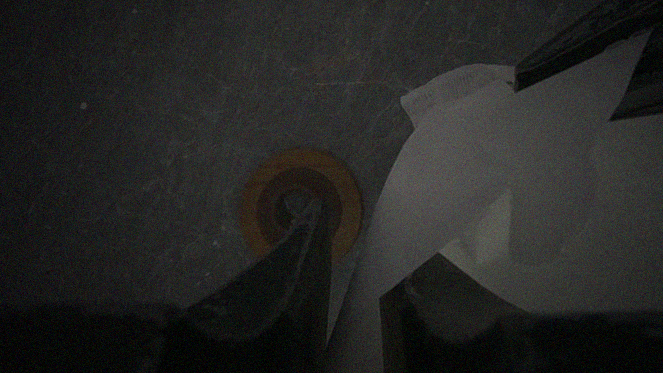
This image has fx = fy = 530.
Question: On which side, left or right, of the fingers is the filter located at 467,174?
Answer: right

